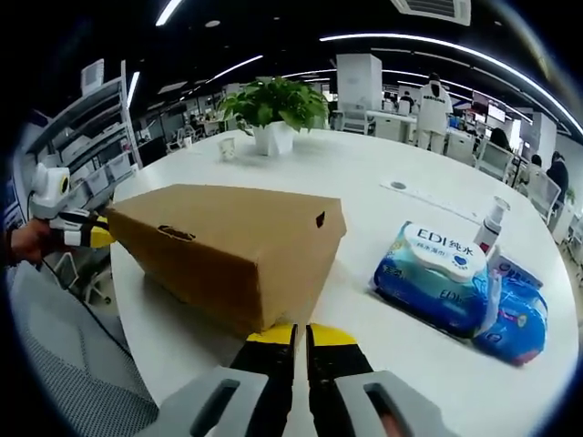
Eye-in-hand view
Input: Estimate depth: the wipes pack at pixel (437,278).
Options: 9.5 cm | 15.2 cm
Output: 15.2 cm
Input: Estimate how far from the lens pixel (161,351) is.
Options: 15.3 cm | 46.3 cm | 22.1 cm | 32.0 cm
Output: 15.3 cm
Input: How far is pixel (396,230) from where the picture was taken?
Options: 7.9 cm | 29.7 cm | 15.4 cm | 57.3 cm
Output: 29.7 cm
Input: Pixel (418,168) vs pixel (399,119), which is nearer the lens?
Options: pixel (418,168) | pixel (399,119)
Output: pixel (418,168)
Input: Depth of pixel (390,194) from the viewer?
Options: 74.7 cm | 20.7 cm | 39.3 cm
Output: 39.3 cm
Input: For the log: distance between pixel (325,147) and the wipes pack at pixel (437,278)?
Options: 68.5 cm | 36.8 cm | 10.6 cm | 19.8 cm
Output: 68.5 cm
